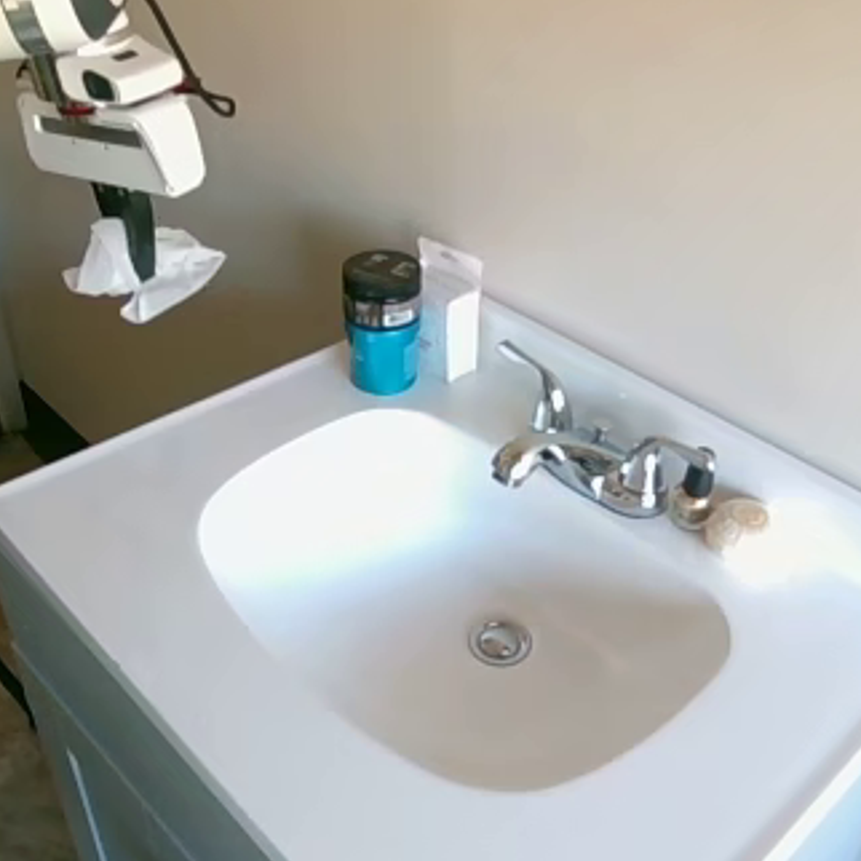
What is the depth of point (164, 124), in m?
0.827
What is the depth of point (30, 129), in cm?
92.4
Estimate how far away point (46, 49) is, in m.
0.741
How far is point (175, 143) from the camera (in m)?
0.835
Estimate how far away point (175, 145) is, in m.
0.836
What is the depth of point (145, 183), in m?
0.862
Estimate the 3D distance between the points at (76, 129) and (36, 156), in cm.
7.7
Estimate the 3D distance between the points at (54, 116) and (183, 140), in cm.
14.2
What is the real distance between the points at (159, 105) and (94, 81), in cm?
5.0
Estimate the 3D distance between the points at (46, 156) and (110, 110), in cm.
14.0
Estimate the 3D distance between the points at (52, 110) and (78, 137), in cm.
3.4
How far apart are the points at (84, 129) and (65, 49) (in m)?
0.140
